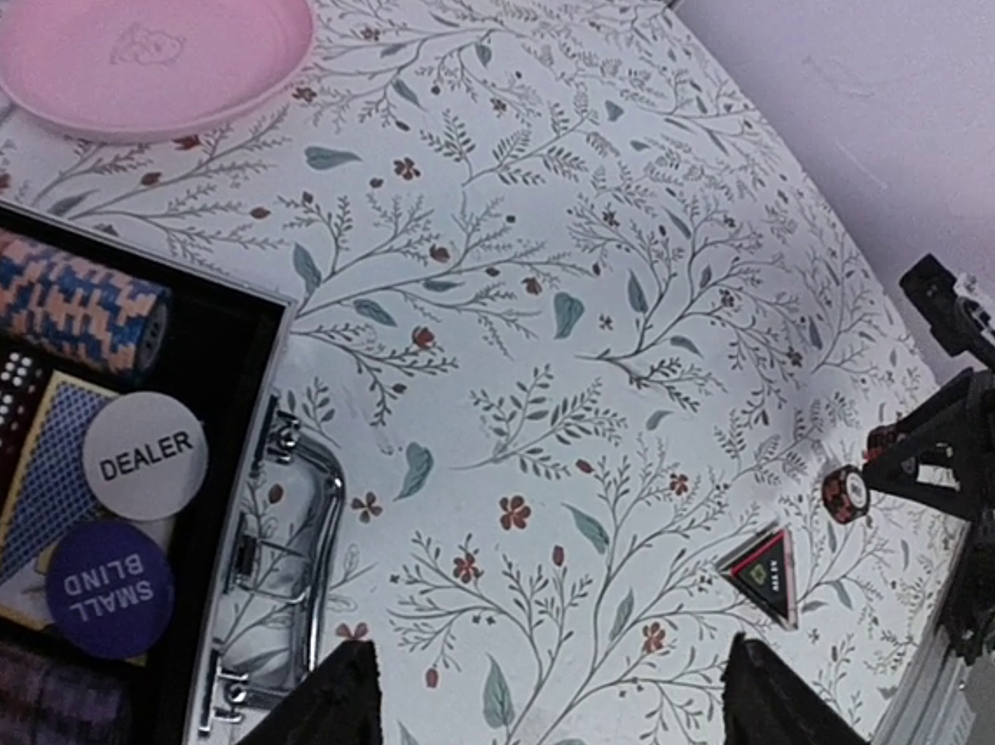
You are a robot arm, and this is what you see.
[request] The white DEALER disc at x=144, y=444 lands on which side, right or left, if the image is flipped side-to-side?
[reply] right
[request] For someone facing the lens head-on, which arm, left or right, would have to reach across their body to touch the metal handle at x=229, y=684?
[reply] left
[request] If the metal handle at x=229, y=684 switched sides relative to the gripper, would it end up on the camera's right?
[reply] yes
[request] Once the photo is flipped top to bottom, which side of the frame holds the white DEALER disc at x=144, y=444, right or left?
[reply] left
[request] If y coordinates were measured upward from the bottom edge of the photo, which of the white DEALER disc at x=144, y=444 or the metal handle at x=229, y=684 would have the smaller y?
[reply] the metal handle
